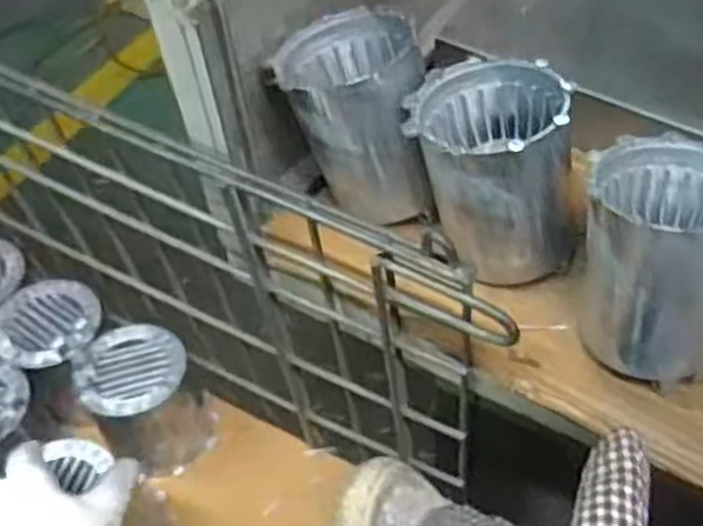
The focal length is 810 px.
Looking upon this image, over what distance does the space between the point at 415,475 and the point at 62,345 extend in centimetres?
31.3

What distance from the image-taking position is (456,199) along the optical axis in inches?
18.84

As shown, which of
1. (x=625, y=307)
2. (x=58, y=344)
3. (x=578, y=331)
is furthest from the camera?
(x=58, y=344)

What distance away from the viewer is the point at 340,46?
560mm

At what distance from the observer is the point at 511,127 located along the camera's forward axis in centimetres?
52.1

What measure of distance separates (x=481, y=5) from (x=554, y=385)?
30.9cm

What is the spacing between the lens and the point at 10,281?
30.02 inches

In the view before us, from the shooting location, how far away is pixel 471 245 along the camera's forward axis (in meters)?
0.497

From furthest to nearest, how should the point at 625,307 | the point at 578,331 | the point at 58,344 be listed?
the point at 58,344
the point at 578,331
the point at 625,307

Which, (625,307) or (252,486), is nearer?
(625,307)

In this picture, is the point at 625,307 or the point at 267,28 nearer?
the point at 625,307

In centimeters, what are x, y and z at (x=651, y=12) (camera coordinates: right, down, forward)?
(23.8, -19.8, 61.1)

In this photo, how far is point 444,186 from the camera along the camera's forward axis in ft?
1.575

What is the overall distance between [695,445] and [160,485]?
49.0 cm

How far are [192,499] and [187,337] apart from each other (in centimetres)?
14.3

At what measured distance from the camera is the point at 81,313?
2.426 ft

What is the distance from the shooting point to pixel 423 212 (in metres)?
0.556

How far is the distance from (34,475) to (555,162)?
39.8 cm

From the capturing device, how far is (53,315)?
2.434 ft

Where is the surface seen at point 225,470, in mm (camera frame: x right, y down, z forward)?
(-109, 189, 757)

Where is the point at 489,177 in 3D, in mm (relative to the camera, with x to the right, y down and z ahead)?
(80, -49, 456)

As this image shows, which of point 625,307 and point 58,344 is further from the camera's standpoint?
point 58,344

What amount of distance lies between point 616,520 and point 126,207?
1.322 ft
